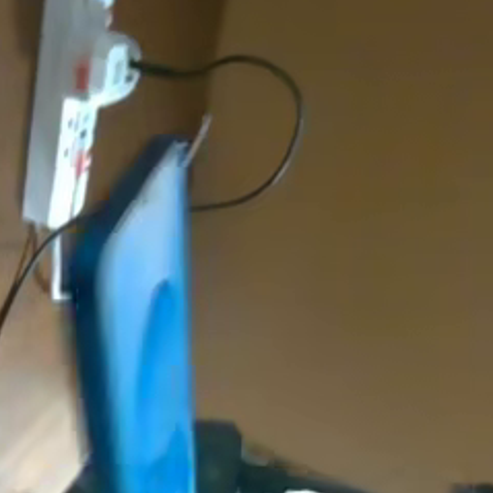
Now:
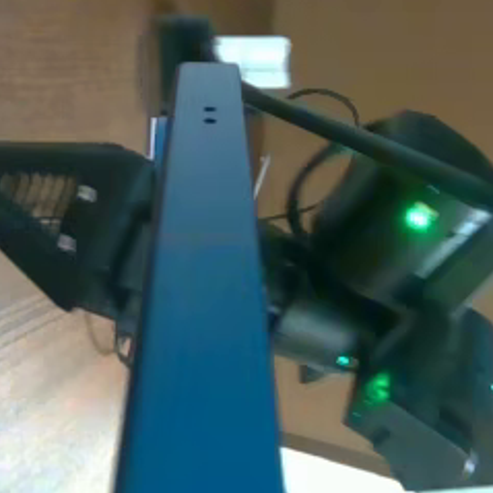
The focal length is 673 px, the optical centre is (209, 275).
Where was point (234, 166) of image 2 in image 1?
moved
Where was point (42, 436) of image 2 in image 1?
out of view
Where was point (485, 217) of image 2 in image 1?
moved
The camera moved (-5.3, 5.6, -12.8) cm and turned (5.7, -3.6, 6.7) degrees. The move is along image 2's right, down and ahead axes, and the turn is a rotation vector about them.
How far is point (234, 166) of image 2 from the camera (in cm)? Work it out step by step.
Match in image 1: it moved, so can't triangulate
Depth by eye ≈ 11.6 cm
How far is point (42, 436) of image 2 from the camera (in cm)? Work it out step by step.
Match in image 1: out of view, so can't triangulate
Depth by eye ≈ 52.1 cm
